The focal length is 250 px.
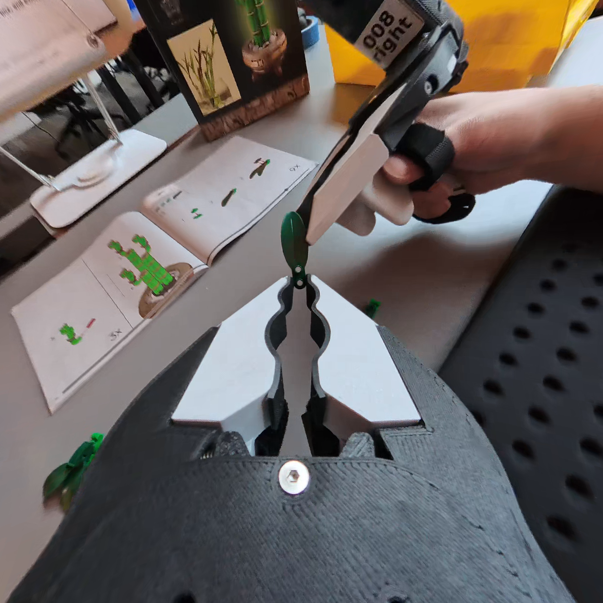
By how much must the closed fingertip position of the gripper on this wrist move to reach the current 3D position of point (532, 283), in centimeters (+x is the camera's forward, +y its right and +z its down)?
(2.1, 15.9, 0.2)

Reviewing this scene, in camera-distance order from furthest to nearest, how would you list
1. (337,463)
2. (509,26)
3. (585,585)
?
(509,26) → (585,585) → (337,463)

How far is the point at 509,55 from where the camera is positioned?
27.6cm

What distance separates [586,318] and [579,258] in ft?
0.157

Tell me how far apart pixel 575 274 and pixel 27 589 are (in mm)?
272

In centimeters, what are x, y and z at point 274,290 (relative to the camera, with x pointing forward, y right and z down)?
(11.8, -1.3, -0.5)

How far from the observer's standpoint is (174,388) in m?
0.073

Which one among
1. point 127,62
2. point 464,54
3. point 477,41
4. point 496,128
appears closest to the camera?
point 496,128

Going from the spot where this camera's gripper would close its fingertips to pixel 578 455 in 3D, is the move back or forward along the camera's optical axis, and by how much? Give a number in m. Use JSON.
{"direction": "back", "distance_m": 0.024}

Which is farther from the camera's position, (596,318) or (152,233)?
(152,233)

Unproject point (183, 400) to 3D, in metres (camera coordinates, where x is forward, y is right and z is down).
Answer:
(0.069, -0.032, 0.027)

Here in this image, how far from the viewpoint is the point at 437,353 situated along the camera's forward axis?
18.8 cm

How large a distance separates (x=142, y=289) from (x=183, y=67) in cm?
30.5

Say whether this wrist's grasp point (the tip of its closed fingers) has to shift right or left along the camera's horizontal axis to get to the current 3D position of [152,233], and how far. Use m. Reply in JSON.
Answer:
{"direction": "left", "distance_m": 0.187}

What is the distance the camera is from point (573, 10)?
0.896 feet

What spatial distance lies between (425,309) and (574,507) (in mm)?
128

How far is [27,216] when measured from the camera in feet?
1.392

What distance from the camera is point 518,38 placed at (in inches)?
10.35

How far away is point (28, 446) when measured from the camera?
0.728 feet

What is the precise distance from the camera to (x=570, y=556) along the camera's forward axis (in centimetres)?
11.4

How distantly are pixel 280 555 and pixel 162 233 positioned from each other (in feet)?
1.158

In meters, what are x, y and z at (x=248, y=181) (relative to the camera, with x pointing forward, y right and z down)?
(0.341, -0.071, -0.162)

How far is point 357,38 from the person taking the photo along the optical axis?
179mm

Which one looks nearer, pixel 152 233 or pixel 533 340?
pixel 533 340

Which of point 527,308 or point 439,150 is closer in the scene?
point 439,150

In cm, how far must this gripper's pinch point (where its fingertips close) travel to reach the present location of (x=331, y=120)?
33.6

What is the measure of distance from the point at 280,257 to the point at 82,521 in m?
0.235
